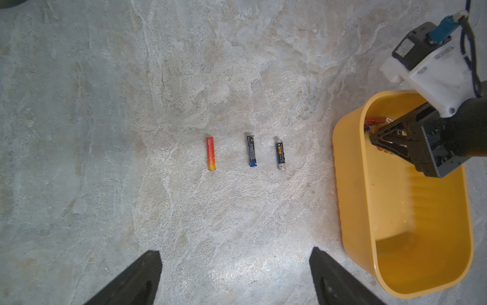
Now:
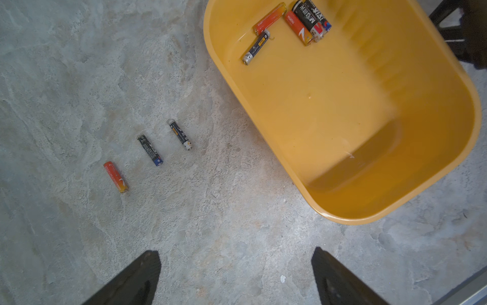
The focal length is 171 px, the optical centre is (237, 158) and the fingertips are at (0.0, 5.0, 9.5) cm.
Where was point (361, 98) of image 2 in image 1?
[398, 207]
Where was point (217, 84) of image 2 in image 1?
[321, 136]
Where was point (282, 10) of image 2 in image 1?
[383, 121]
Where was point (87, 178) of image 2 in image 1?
[180, 137]
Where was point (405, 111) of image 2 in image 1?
[420, 231]
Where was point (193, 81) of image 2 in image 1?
[306, 123]
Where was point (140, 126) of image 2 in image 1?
[251, 126]
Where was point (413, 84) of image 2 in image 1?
[435, 219]
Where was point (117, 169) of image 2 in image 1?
[214, 147]
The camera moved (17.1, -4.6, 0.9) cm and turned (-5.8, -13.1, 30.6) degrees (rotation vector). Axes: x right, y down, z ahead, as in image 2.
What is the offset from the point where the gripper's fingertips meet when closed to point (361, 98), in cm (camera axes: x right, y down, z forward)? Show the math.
Same point in image 1: (398, 207)
Lens distortion: small
With the camera's turn undone = (398, 207) rotated by (5.8, 13.1, -30.6) degrees = (493, 73)
Shift in x = 493 - 361 = 132 px
Pixels from centre = 493 - 237 = 256 px
Depth = (focal length * move right - pixels from centre * move ahead) / shift = (171 * 17.1 - 256 * 0.9) / 132 = (2924.1 - 230.4) / 132 = 2693.7 / 132 = 20.4 cm
Right of the camera: about 14.9 cm
Down from the camera: about -6.7 cm
From the fingertips = (right, down, depth) - fingertips = (14.9, -6.7, 20.4) - (0.0, 5.0, 9.5) = (14.9, -11.7, 10.9) cm
Would closing now pinch that exact spot? no
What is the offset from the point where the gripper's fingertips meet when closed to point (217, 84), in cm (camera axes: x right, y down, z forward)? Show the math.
Same point in image 1: (321, 136)
Lens distortion: small
With the camera's turn undone = (321, 136) rotated by (5.8, 13.1, -30.6) degrees = (345, 56)
Shift in x = 345 - 217 = 128 px
Pixels from centre = 345 - 237 = 108 px
Depth = (focal length * move right - pixels from centre * move ahead) / shift = (171 * 17.1 - 108 * 0.9) / 128 = (2924.1 - 97.2) / 128 = 2826.9 / 128 = 22.1 cm
Right of the camera: about -2.6 cm
Down from the camera: about -8.9 cm
From the fingertips = (right, down, depth) - fingertips = (-2.6, -8.9, 22.1) - (0.0, 5.0, 9.5) = (-2.6, -13.9, 12.6) cm
Would closing now pinch that exact spot? no
